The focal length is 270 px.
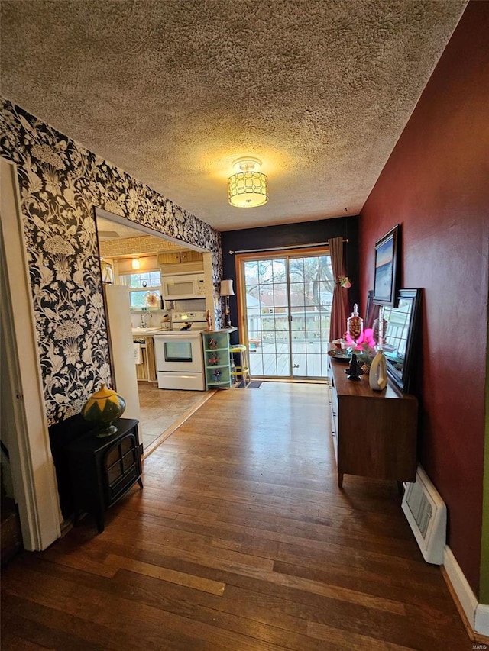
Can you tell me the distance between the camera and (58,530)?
1.67 metres

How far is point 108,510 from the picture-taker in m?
1.90

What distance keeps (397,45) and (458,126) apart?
1.56ft

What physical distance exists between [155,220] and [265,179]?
49.8 inches

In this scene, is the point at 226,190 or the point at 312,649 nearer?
the point at 312,649

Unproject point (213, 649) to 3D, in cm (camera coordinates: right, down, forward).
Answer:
(-13, 135, 111)

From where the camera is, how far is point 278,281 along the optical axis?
15.1 ft

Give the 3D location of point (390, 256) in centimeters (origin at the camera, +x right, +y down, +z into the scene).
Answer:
(122, -58, 223)

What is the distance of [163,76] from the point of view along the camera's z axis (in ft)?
4.42

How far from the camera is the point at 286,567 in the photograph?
56.2 inches

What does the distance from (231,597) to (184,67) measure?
2.59 m

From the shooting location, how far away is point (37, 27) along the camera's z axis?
1093mm

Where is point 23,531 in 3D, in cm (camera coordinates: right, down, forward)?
(-132, 123, 159)

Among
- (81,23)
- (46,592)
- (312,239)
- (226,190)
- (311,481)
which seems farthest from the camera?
(312,239)

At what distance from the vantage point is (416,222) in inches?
67.3

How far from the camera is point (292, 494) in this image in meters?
1.96

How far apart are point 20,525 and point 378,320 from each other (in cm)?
302

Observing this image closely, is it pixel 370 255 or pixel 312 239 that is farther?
pixel 312 239

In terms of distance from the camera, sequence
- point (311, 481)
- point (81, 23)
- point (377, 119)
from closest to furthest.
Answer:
point (81, 23) < point (377, 119) < point (311, 481)

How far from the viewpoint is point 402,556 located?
1.46m

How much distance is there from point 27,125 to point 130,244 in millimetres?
3139

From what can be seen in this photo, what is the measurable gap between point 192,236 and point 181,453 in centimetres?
270

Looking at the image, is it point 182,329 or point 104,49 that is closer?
point 104,49
